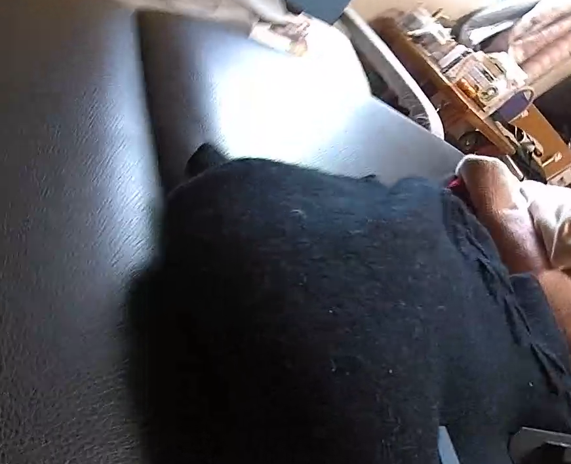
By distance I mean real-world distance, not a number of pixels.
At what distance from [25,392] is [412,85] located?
0.886 m

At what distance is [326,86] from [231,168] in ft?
0.999

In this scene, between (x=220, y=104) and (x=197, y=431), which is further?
(x=220, y=104)

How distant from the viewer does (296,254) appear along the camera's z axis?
0.110m

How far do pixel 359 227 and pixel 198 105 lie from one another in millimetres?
167

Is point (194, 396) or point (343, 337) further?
point (194, 396)

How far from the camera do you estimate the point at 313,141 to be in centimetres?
30.9

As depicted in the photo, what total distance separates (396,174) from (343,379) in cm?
31.7

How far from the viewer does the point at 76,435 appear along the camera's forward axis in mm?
98

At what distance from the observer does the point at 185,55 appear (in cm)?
28.0

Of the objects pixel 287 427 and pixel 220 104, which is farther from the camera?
pixel 220 104

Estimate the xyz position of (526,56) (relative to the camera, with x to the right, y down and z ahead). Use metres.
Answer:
(0.965, -0.836, 1.421)

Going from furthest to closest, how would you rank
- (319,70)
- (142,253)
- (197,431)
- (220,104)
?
(319,70) > (220,104) > (142,253) > (197,431)

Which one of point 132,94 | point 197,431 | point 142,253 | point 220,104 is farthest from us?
point 220,104

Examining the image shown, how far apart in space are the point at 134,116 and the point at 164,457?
171 mm

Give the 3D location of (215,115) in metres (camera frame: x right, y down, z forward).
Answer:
(-0.047, -0.076, 0.251)

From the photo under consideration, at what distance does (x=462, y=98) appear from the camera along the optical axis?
1179 millimetres

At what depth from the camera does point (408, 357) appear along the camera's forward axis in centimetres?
9.7

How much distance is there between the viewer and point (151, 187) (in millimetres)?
183

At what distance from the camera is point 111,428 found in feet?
0.348

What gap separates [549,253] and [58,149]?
1.481 ft

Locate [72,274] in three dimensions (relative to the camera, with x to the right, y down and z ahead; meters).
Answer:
(-0.078, 0.011, 0.133)

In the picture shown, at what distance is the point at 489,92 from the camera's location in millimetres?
1380
